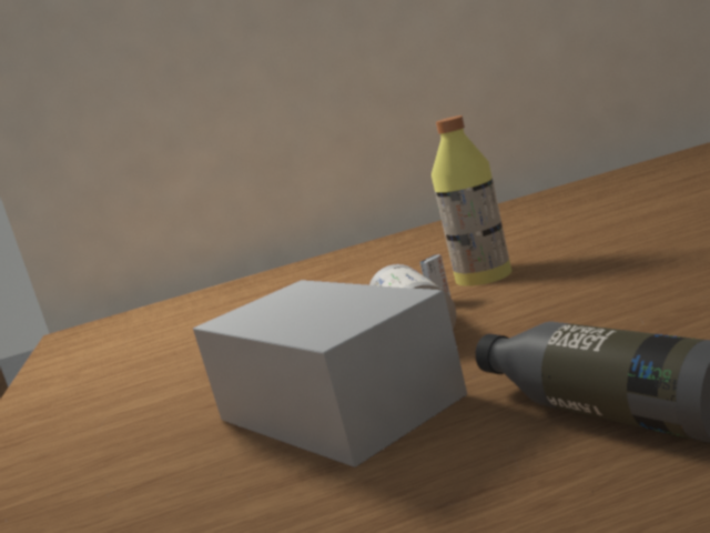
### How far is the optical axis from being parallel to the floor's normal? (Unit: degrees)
77 deg

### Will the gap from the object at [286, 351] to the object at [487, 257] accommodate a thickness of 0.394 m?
no

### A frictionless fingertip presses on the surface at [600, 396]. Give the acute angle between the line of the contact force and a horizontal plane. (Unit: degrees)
1 deg

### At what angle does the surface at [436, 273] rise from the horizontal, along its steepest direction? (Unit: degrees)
90 deg

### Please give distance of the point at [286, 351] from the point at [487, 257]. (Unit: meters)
0.379 m

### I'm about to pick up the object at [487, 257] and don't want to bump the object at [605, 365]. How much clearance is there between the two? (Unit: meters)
0.274 m

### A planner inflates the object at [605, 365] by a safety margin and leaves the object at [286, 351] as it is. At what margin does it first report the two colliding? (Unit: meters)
0.015 m

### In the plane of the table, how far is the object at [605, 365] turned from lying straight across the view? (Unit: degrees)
52 deg

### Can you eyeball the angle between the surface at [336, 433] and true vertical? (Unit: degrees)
0 deg

